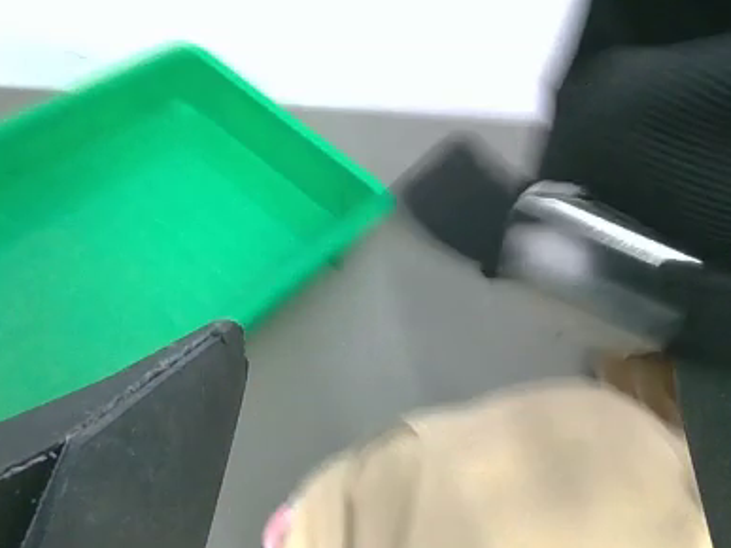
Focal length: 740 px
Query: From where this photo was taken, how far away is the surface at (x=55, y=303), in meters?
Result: 0.564 m
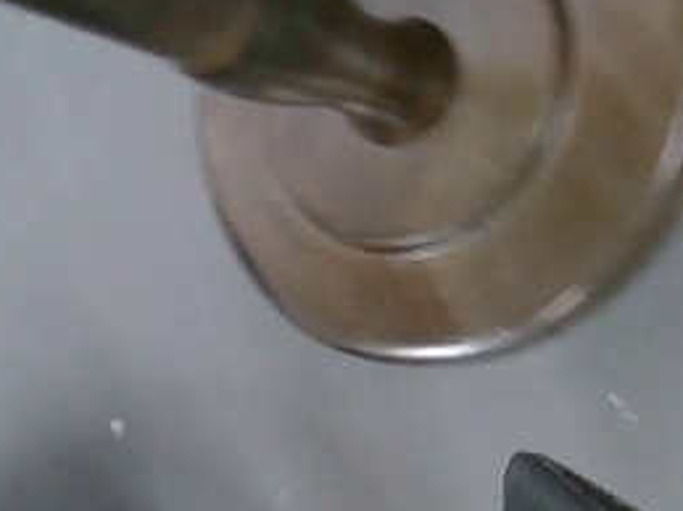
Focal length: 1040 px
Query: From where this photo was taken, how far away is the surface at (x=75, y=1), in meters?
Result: 0.179 m
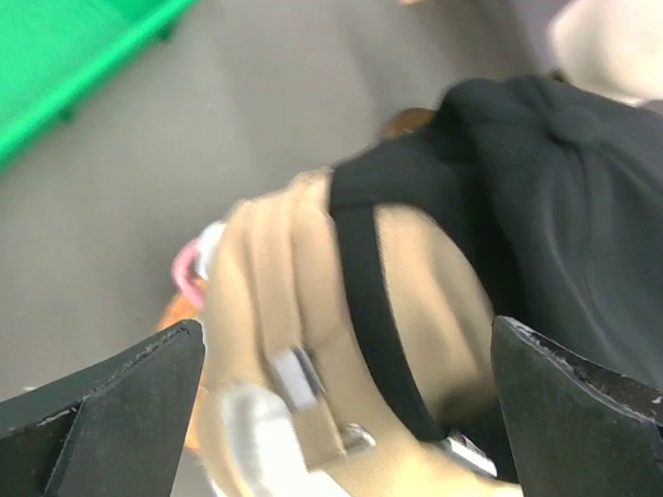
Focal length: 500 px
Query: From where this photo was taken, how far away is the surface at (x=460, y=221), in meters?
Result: 0.183 m
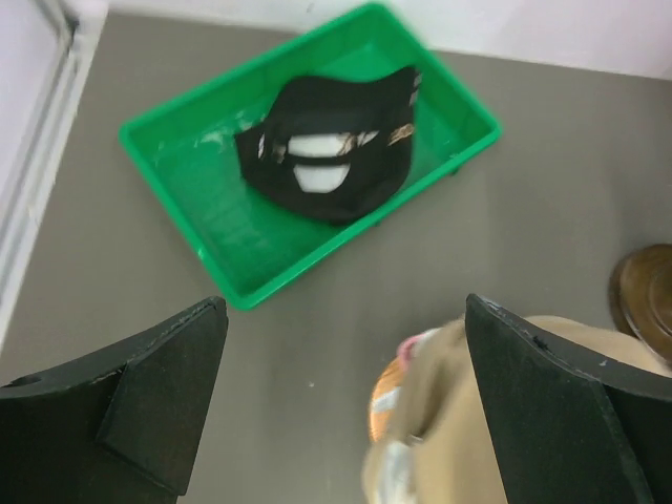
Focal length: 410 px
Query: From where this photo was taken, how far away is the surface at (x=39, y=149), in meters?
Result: 0.511 m
